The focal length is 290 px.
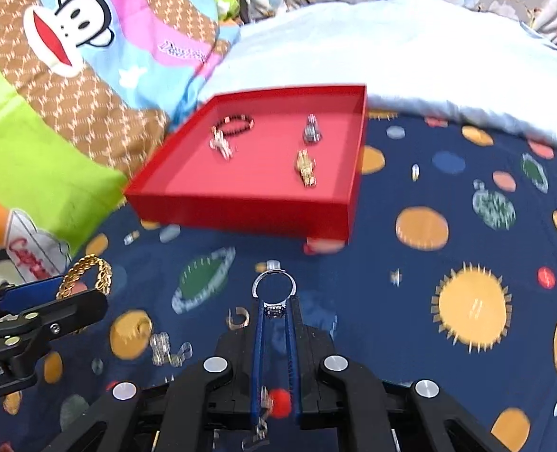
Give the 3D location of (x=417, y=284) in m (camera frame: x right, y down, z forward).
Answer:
(0.109, 0.045, 0.210)

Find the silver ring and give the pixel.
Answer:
[273,288]

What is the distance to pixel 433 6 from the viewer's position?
0.707 metres

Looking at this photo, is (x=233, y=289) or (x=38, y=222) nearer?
(x=233, y=289)

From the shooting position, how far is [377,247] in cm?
24.1

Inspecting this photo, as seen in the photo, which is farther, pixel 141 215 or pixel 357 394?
pixel 141 215

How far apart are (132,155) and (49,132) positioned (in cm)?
14.6

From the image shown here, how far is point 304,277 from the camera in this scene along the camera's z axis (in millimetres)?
237

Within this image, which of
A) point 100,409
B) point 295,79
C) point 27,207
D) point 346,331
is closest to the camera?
point 100,409

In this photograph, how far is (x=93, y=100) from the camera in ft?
1.254

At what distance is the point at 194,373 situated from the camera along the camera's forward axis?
73 mm

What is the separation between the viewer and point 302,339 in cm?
9.0

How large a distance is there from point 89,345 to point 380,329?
26.2 cm

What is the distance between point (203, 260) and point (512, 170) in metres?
0.367

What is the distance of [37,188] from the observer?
0.928 ft

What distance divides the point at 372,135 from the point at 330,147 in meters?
0.063

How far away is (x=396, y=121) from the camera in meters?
0.370

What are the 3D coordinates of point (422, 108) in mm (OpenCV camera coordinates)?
(201, -165, 354)
